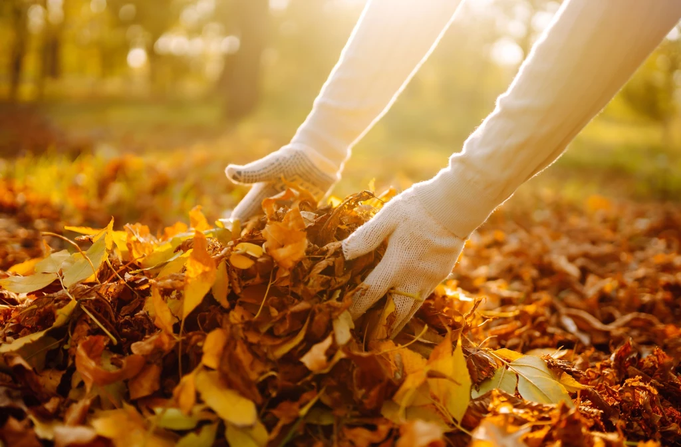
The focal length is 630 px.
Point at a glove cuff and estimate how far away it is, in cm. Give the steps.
Pixel: (455, 200)
Opposite edges: (426, 180), (485, 220)
Span in the image = sqrt((485 - 426)^2 + (220 - 180)^2) = 71 px
Real span: about 8.0 cm
Depth = focal length * real span / span in the image = 630 * 8.0 / 71 = 71.0 cm
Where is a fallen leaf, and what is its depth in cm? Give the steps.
Pixel: (453, 380)
Opposite edges: (445, 337), (459, 421)
Span in the image = sqrt((459 - 445)^2 + (421 - 337)^2) = 85 px
Real span: about 8.5 cm
Depth = focal length * real span / span in the image = 630 * 8.5 / 85 = 63.0 cm
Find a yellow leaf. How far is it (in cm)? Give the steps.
Pixel: (197, 275)
Opposite edges: (185, 317), (203, 233)
Span in the image = sqrt((203 - 185)^2 + (317 - 233)^2) = 86 px
Real span: about 8.7 cm
Depth = focal length * real span / span in the image = 630 * 8.7 / 86 = 63.7 cm
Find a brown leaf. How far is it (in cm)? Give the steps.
Pixel: (96, 367)
Opposite edges: (76, 357), (138, 372)
Span in the image = sqrt((138 - 76)^2 + (372 - 357)^2) = 64 px
Real span: about 6.2 cm
Depth = focal length * real span / span in the image = 630 * 6.2 / 64 = 61.0 cm
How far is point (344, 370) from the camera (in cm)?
63.7
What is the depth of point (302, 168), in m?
0.91
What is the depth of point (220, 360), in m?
0.60
